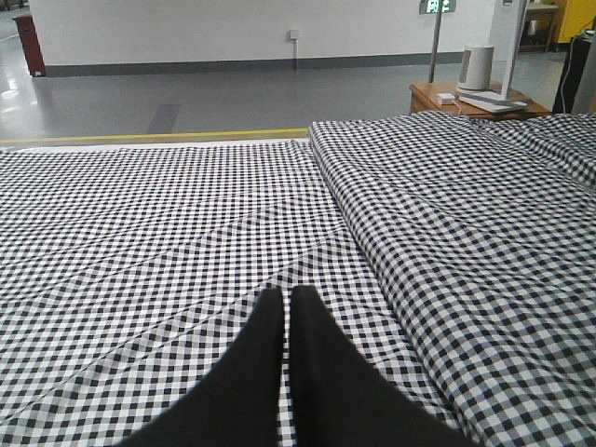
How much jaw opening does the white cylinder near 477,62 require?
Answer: Approximately 11.7 cm.
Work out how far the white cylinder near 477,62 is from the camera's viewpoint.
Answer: Approximately 189.4 cm.
